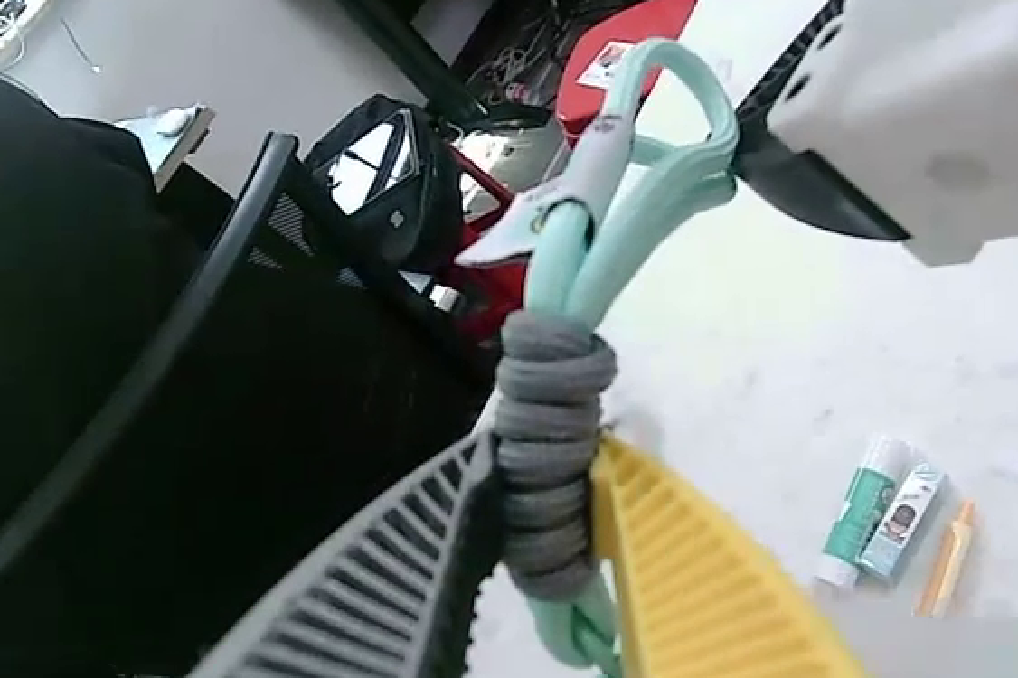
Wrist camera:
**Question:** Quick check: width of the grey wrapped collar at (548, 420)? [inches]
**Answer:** 0.6in

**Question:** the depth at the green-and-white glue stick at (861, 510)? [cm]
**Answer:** 40.1cm

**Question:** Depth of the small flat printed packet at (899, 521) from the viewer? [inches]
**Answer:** 15.3in

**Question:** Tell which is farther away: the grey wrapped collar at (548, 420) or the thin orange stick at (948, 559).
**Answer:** the thin orange stick

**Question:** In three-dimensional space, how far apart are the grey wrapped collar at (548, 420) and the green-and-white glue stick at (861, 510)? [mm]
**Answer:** 323mm

